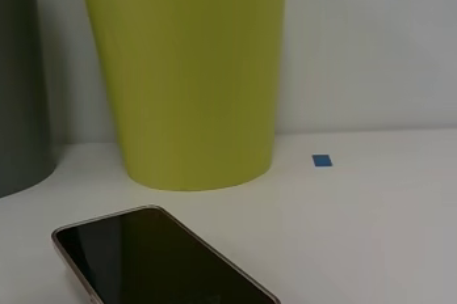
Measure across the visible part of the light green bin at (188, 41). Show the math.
Physical size ~ 16.7 cm
Edge pixels: (99, 53), (280, 53)
Apparent size = 280 - 99 = 181 px
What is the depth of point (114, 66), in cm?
45.8
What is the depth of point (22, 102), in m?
0.488
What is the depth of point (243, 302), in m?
0.266
